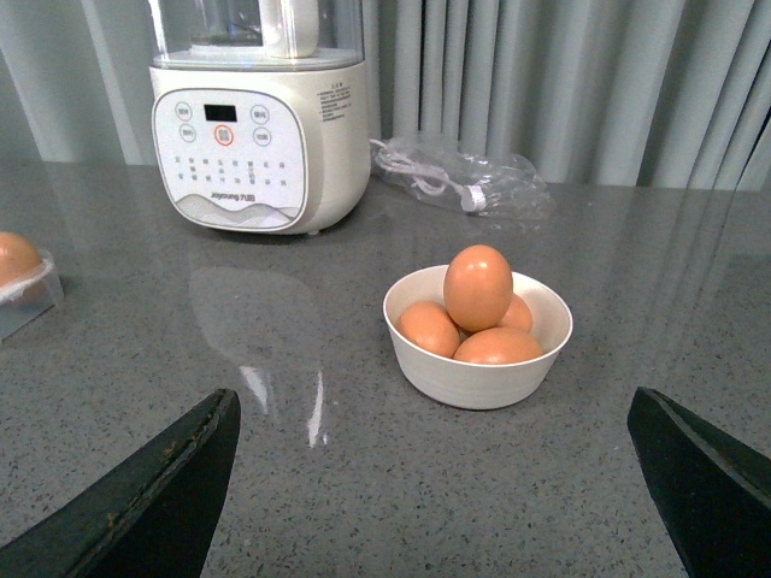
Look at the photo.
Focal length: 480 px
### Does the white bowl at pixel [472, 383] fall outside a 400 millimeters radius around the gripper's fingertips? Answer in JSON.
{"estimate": false}

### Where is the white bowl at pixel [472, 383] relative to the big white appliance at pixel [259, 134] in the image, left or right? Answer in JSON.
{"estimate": "right"}

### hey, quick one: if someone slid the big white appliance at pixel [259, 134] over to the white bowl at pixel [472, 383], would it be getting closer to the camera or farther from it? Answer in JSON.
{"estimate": "closer"}

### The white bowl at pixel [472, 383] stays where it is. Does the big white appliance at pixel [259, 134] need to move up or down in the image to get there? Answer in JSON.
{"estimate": "down"}

